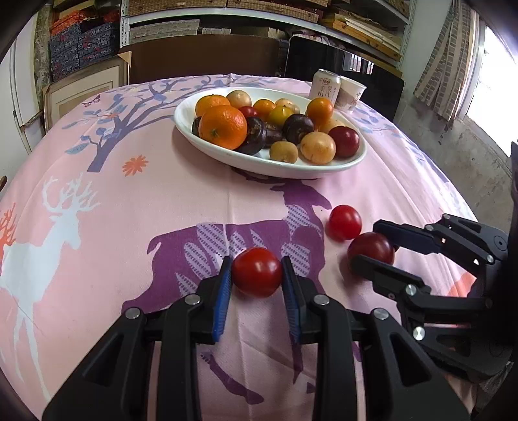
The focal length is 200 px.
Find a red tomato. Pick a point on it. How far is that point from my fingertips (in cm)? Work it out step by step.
Where the fingertips would meet: at (255, 265), depth ≈ 13.1 cm
Red tomato: at (256, 269), depth ≈ 10.3 cm
Forward = object depth − fingertip depth = 10.3 − 13.1 = -2.8 cm
Right of the fingertips ≈ 0.0 cm
Down from the fingertips ≈ -0.5 cm
Total distance = √(forward² + right² + down²) = √((-2.8)² + 0.0² + (-0.5)²) = 2.8 cm
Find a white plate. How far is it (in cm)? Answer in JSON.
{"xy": [259, 164], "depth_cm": 15.8}
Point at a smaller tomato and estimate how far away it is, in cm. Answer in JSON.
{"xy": [371, 244], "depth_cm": 12.6}
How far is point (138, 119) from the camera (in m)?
0.251
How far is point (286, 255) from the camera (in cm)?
14.7
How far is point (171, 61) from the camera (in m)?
0.751
